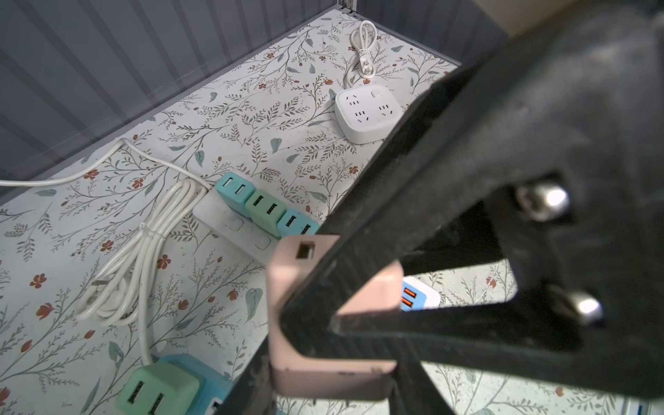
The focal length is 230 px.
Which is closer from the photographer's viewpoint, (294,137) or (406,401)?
(406,401)

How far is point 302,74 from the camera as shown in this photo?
1.521 ft

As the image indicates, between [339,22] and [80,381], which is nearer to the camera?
[80,381]

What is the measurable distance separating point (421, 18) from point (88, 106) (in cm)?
68.5

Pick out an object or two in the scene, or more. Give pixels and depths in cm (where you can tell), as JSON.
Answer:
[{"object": "white square socket", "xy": [368, 114], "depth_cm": 37.1}, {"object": "pink plug", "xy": [287, 287], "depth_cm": 6.5}, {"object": "coiled white cable", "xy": [143, 250]}, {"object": "power strip", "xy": [216, 216], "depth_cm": 28.8}]

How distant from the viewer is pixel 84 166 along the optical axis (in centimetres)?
35.6

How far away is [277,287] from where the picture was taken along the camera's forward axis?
0.065 m

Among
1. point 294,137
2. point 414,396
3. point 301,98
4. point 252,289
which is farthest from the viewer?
point 301,98

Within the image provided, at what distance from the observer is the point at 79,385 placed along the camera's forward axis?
23.4cm

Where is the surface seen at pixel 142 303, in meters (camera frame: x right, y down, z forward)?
(-0.205, 0.097, 0.251)

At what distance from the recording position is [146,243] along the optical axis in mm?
275

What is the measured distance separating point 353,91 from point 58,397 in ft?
1.641

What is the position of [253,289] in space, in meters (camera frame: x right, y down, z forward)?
(-0.094, 0.091, 0.278)

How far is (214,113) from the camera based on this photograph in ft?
1.348

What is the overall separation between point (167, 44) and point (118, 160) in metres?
0.208

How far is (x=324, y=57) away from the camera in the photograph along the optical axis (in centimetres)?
49.0

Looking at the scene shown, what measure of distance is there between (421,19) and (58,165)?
76.4cm

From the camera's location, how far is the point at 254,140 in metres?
0.383
